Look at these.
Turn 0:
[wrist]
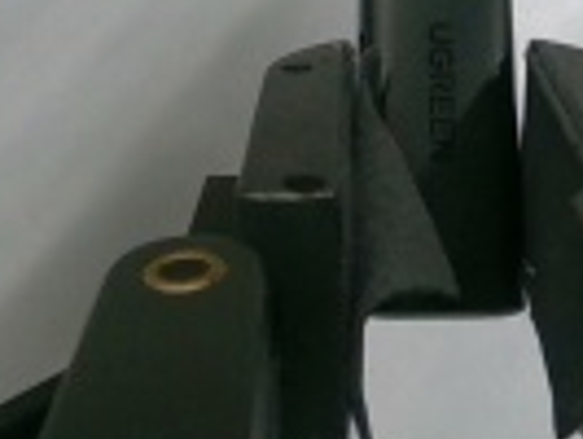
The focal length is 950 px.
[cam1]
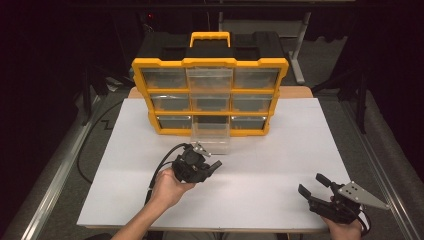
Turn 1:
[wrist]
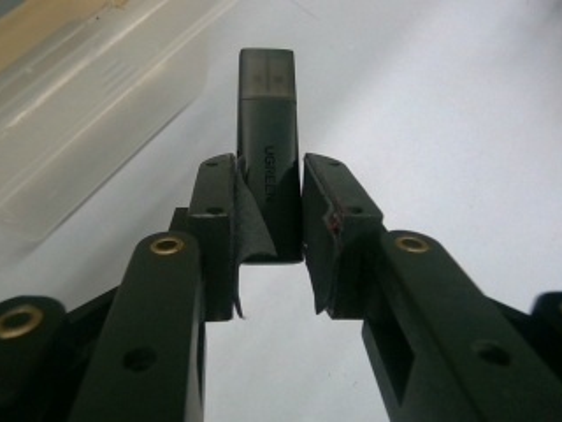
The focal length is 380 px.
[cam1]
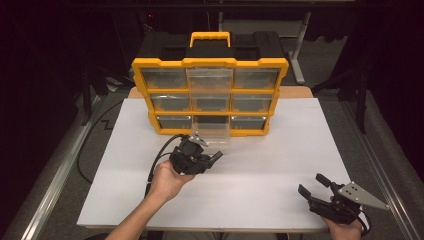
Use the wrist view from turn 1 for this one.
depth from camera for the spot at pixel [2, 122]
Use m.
0.189 m
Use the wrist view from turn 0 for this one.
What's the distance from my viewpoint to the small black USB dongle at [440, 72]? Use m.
0.098 m
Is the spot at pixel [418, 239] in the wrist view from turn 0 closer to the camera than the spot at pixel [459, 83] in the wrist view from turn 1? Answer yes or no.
Yes
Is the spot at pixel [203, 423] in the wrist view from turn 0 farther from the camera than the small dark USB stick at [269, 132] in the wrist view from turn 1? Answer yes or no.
No
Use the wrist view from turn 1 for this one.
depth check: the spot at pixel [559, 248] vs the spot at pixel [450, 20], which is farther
The spot at pixel [450, 20]
